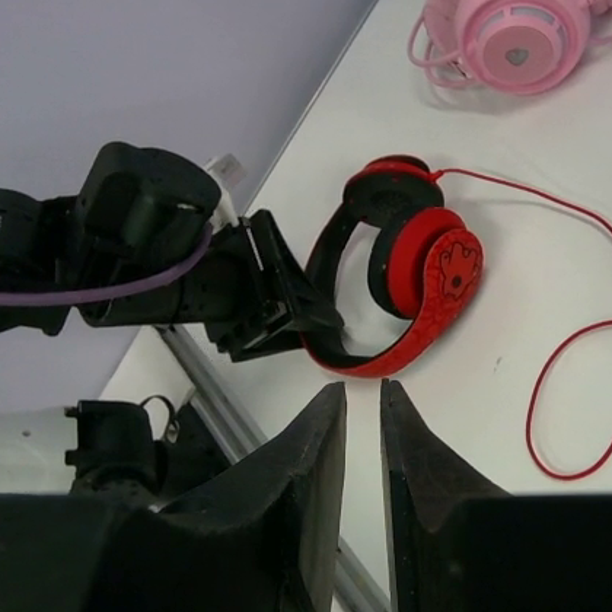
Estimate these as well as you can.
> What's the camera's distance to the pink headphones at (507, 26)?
42.3cm
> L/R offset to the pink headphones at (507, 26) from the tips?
9.9cm to the right
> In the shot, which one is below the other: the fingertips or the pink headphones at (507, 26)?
the fingertips
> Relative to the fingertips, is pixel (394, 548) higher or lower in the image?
lower
